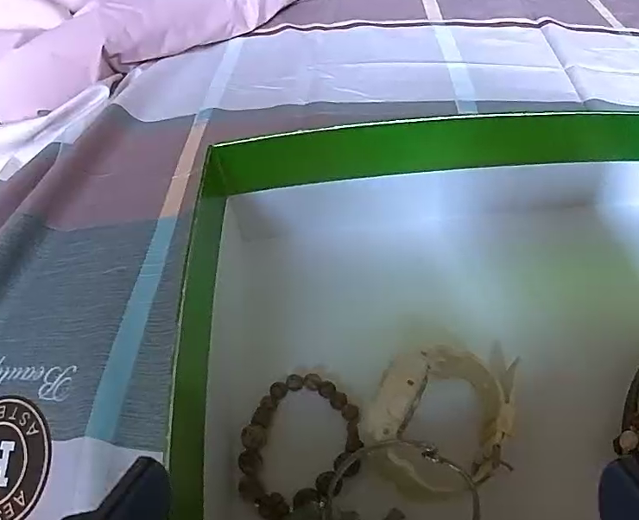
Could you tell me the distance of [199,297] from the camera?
21.3cm

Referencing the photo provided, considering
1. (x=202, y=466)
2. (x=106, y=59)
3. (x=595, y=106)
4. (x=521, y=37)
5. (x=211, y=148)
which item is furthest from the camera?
(x=521, y=37)

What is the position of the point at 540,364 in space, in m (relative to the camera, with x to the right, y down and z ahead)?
(0.105, 0.049, 0.234)

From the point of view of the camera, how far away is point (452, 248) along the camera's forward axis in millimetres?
287

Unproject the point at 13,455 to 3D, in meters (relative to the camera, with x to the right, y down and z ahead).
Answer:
(-0.169, 0.099, 0.238)

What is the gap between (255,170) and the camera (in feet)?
0.889

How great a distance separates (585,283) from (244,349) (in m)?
0.182

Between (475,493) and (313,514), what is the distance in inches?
2.65

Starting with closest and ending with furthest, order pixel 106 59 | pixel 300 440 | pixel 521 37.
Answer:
pixel 300 440 → pixel 106 59 → pixel 521 37

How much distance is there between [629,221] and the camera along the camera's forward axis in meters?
0.283

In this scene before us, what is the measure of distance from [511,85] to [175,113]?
276 millimetres

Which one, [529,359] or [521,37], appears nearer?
[529,359]

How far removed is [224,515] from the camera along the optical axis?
19.3cm

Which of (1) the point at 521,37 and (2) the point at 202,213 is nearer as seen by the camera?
(2) the point at 202,213

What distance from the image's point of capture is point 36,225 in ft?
1.100

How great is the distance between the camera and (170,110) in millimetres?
427

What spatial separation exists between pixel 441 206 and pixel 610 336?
0.116m

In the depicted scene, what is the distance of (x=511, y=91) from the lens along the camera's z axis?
1.291ft

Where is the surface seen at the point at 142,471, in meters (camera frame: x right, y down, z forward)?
(-0.034, 0.039, 0.091)

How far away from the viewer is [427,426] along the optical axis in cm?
22.3

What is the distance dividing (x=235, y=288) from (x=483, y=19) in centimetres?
39.6

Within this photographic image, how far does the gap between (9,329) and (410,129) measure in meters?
0.267

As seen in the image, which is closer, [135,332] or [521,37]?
[135,332]
